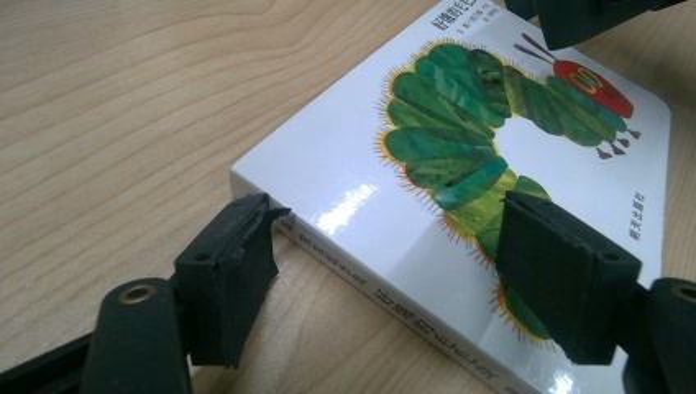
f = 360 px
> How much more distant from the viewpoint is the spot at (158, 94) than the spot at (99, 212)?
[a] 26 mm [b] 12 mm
a
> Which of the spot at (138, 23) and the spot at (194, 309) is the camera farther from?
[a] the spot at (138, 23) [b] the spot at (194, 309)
a
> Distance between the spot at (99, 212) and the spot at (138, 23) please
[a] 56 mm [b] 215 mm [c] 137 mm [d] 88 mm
d
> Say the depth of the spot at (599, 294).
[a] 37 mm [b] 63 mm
b
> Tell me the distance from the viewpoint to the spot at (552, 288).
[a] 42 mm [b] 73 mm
b
